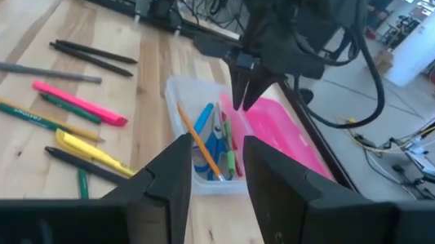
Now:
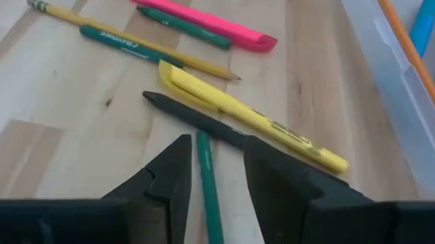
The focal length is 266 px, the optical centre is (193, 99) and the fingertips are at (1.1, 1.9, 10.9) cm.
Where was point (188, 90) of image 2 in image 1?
[75, 146]
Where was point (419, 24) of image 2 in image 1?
[201, 117]
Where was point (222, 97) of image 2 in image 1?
[95, 151]
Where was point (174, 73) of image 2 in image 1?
[65, 137]
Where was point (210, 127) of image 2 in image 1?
[86, 167]
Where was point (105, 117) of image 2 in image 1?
[17, 162]
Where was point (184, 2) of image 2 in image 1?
[72, 92]
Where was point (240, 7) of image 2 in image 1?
[108, 99]
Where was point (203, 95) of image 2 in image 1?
[83, 149]
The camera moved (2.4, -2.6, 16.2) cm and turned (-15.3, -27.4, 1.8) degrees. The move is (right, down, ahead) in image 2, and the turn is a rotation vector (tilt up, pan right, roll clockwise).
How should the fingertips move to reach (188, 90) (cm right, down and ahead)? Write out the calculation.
In image 1: (75, 146)
Lens distortion: small, but there's too little parallax to triangulate reliably
Depth ~ 18.0 cm
Right of the camera = (x - centre x) * depth / focal length = (188 - 193) * 18.0 / 266 = -0.3 cm
Down from the camera = (y - centre y) * depth / focal length = (90 - 99) * 18.0 / 266 = -0.6 cm
Offset = (right, down, depth) - fingertips = (-0.3, -0.6, 18.0) - (1.1, 1.9, 10.9) = (-1.4, -2.5, 7.1) cm
Between the fingers? no
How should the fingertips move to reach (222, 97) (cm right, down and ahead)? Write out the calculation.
In image 1: (95, 151)
Lens distortion: small
Without the rotation = (95, 151) rotated by (15.3, 27.4, -1.8) degrees = (228, 78)
Disparity in y = 78 - 97 = -19 px
Pixels from centre = 78 - 99 = -21 px
Depth = (focal length * move down - pixels from centre * move ahead) / disparity = (266 * (-2.6) - (-21) * 16.2) / (-19) = (-691.6 - (-340.2)) / (-19) = -351.4 / (-19) = 18.5 cm
Right of the camera = (x - centre x) * depth / focal length = (222 - 193) * 18.5 / 266 = 2.0 cm
Down from the camera = (y - centre y) * depth / focal length = (97 - 99) * 18.5 / 266 = -0.1 cm
Offset = (right, down, depth) - fingertips = (2.0, -0.1, 18.5) - (1.1, 1.9, 10.9) = (0.9, -2.0, 7.6) cm
Between the fingers? no
